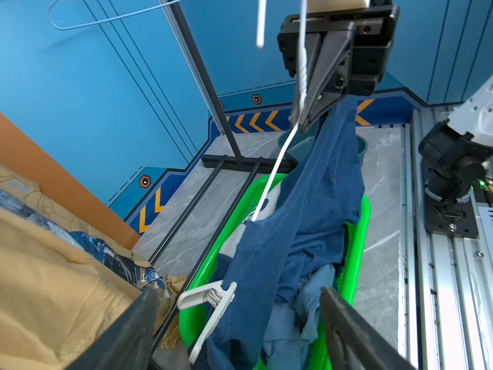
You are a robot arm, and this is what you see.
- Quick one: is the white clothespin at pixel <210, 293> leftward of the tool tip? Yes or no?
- yes
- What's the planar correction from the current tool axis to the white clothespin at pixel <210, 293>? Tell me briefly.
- You'd move 2.5 cm left and 6.6 cm down.
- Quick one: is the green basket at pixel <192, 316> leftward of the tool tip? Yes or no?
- yes
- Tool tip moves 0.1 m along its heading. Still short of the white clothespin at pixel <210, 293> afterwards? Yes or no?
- no
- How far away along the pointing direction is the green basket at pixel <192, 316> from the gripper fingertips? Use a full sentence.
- In the pointing direction, the distance still to close between the jaws and the green basket at pixel <192, 316> is 16.6 cm.
